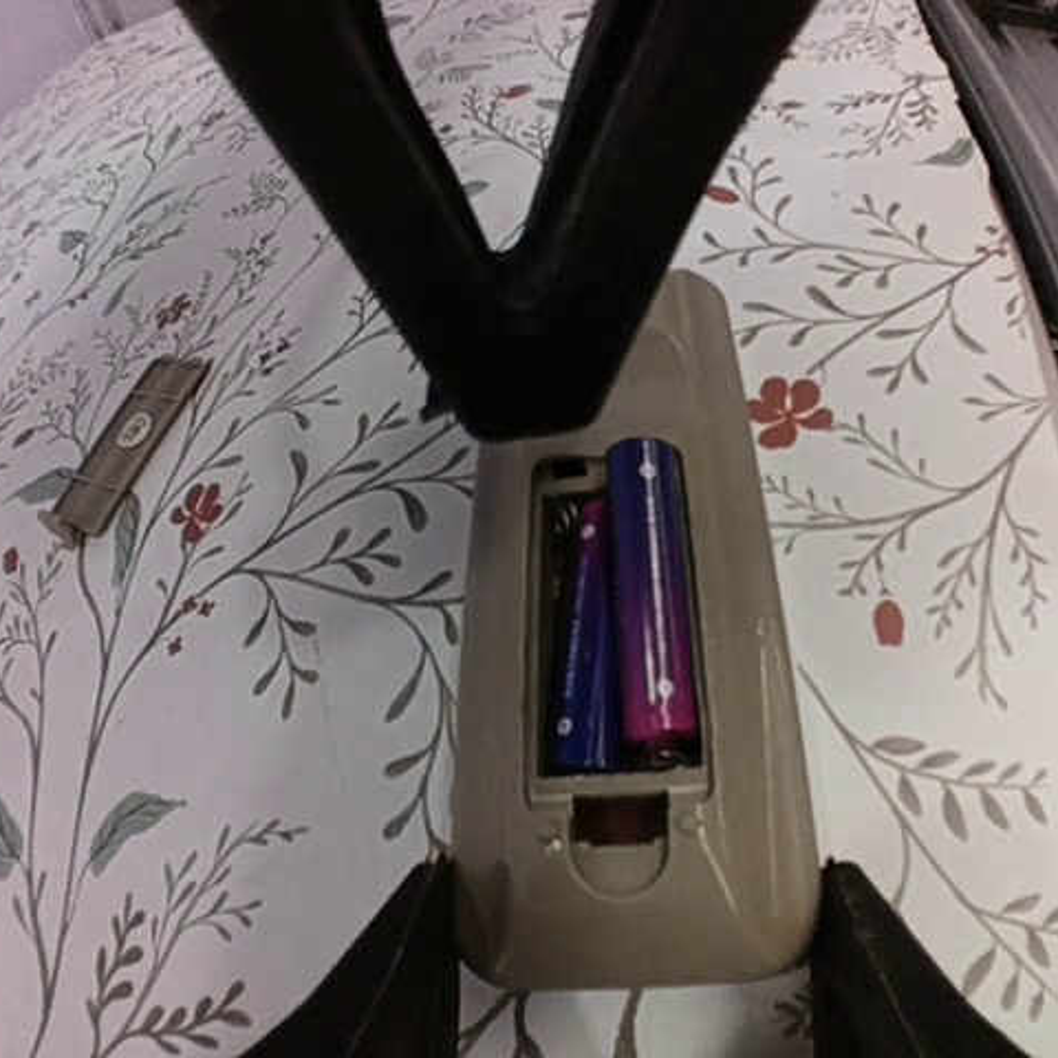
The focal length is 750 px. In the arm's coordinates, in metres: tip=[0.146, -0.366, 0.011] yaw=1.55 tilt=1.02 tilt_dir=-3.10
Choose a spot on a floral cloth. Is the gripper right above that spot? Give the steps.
Floral cloth: pixel (192, 706)
Going straight down, the gripper lands at: (633, 899)
Gap right in the picture ≈ -0.087 m
Gap up in the picture ≈ 0.031 m
Picture right, in the arm's axes = (cos(yaw), sin(yaw)) = (cos(1.55), sin(1.55)) = (0.021, 1.000)
Picture up, in the arm's axes = (-sin(yaw), cos(yaw)) = (-1.000, 0.021)
Move = gap right × picture right + gap up × picture up = -0.087 × (0.021, 1.000) + 0.031 × (-1.000, 0.021) = (-0.033, -0.086) m
New position = tip + move = (0.146, -0.366) + (-0.033, -0.086) = (0.113, -0.452) m
Distance to move = √((-0.033)² + (-0.086)²) = 0.092 m
Lined up (within 0.02 m)? 0.092 ≥ 0.02, so no
